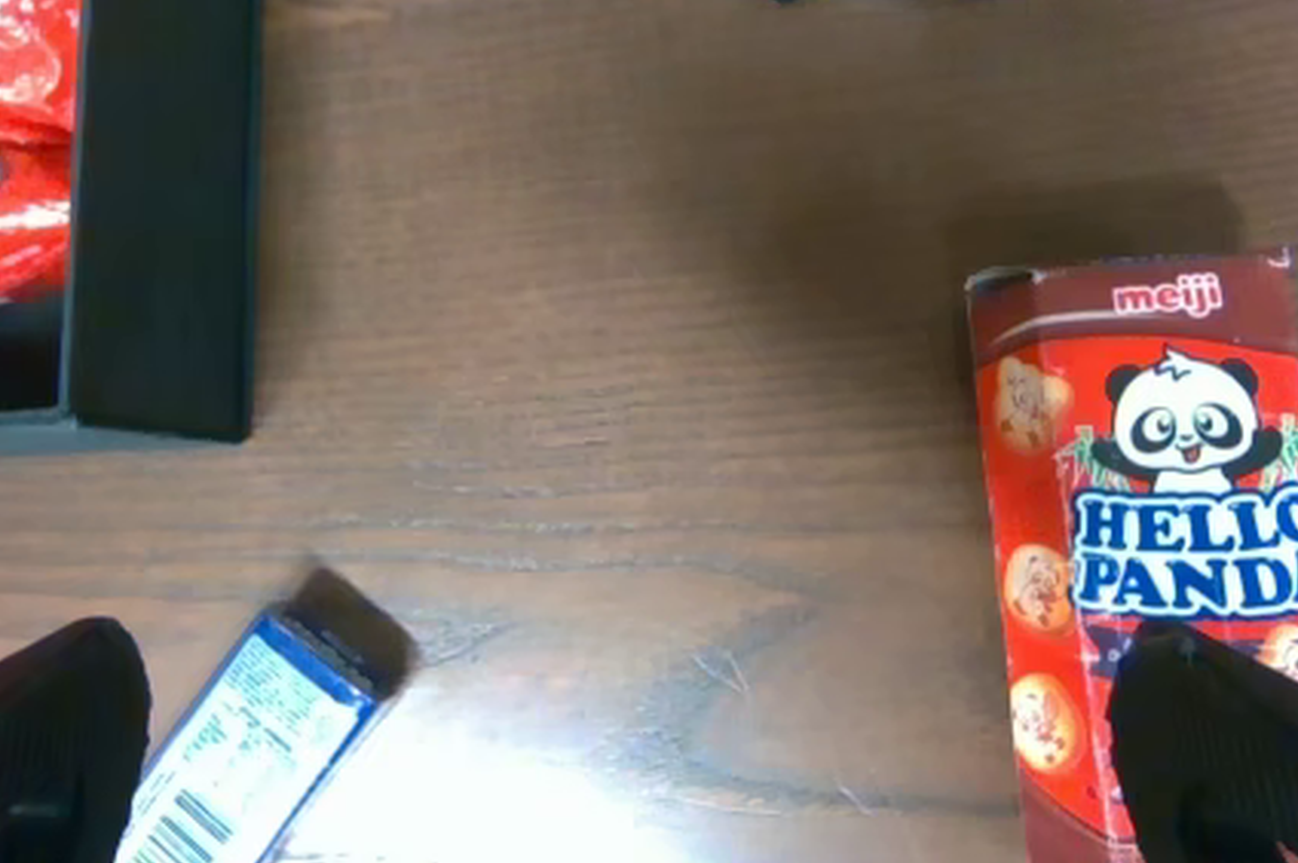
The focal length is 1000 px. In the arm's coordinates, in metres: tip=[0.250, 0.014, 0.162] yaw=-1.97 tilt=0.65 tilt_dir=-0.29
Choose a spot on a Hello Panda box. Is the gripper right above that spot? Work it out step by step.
Hello Panda box: pixel (1146, 445)
Spot straight below the gripper: (679, 603)
Offset right in the image: about 0.106 m
Offset up in the image: about 0.038 m
Image right, in the arm's axes = (cos(yaw), sin(yaw)) = (cos(-1.97), sin(-1.97)) = (-0.389, -0.921)
Image up, in the arm's axes = (-sin(yaw), cos(yaw)) = (0.921, -0.389)
Move = offset right * image right + offset up * image up = 0.106 * (-0.389, -0.921) + 0.038 * (0.921, -0.389) = (-0.006, -0.112) m
Goal = tip + move = (0.250, 0.014) + (-0.006, -0.112) = (0.244, -0.098) m
Distance to move = sqrt((-0.006)^2 + (-0.112)^2) = 0.112 m
Lined up (within 0.02 m)? 0.112 >= 0.02, so no
